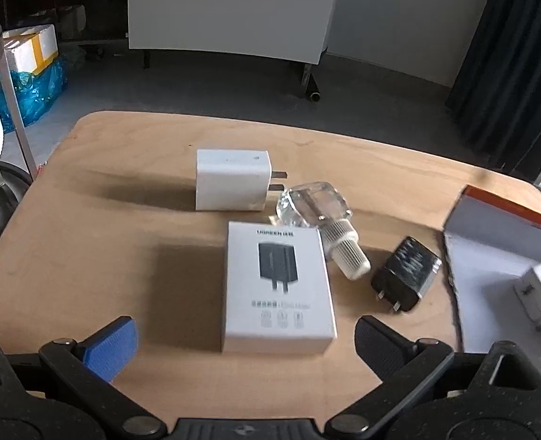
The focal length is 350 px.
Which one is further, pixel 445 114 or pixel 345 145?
pixel 445 114

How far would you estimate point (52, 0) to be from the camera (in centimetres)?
85.2

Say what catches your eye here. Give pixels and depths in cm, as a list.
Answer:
- black charger (407,279): 19.8 cm
- orange-rimmed box (500,243): 25.7 cm
- wooden table (83,248): 19.7 cm
- white cap (347,251): 20.2 cm
- white charger box (278,286): 17.4 cm

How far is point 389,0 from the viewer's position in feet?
3.72

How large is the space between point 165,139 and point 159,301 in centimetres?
15.6

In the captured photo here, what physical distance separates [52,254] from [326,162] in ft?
0.74

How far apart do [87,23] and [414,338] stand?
1.42 meters

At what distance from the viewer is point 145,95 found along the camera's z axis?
1025 millimetres

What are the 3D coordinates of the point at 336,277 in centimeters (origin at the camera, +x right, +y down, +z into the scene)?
(4.1, 3.5, 21.3)

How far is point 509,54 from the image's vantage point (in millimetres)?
918

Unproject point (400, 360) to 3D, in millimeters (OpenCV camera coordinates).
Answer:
(41, 43, 99)

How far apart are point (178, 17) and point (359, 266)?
0.91 metres

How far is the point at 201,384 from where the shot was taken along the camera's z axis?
0.15 meters

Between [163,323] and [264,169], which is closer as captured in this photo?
[163,323]

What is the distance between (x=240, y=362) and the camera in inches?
6.56

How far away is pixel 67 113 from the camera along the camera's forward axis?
910mm

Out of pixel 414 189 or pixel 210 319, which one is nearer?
pixel 210 319

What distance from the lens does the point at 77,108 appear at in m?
0.94
